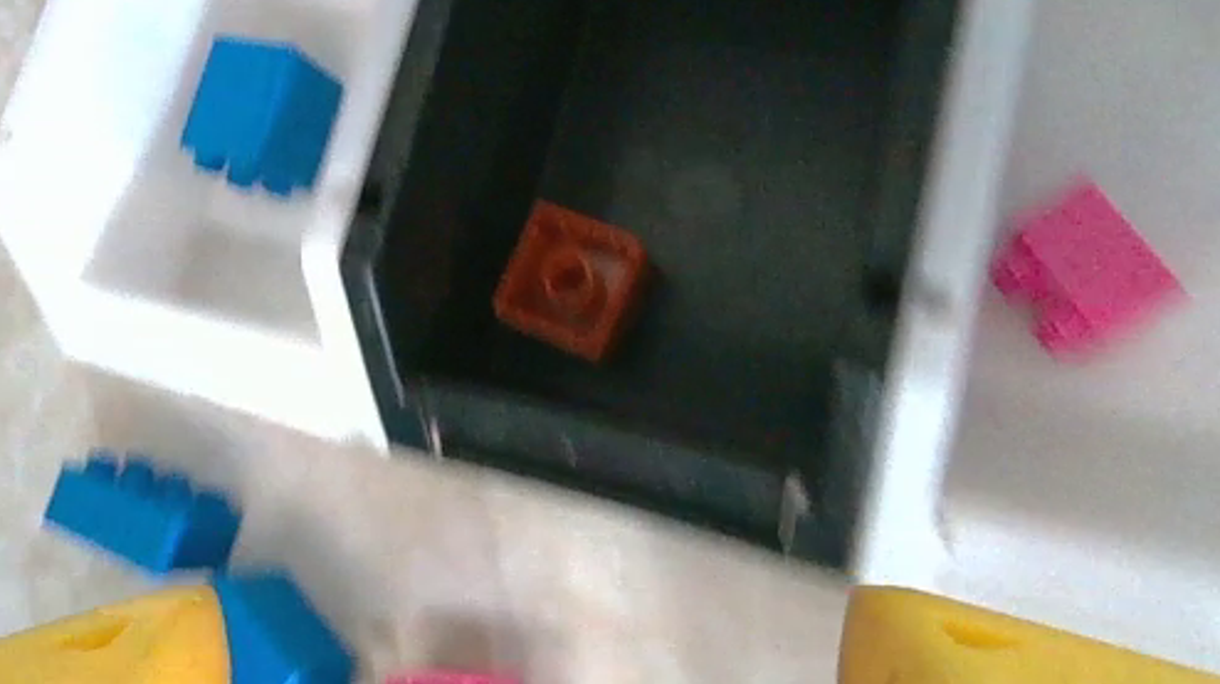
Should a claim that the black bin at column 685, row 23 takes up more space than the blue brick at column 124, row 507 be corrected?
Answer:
no
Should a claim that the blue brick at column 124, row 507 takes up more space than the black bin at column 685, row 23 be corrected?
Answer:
yes
